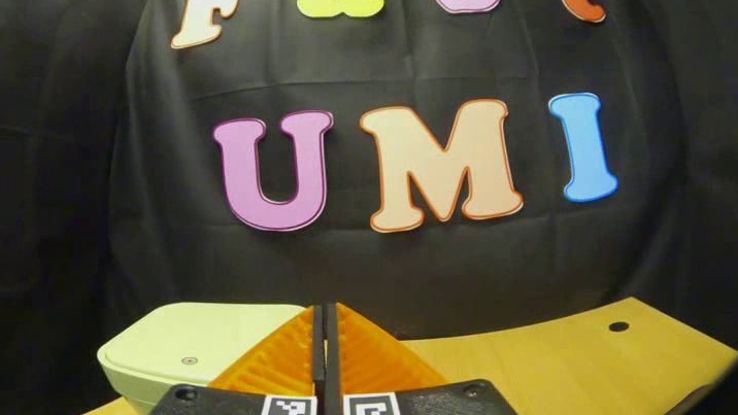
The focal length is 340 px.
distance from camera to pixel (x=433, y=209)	69 centimeters
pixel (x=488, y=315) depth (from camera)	72 centimeters
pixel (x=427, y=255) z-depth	71 centimeters
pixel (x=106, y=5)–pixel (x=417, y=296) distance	117 centimeters
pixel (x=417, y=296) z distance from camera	72 centimeters
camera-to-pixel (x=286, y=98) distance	68 centimeters
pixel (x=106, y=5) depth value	50 centimeters
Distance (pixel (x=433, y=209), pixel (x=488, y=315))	33 centimeters
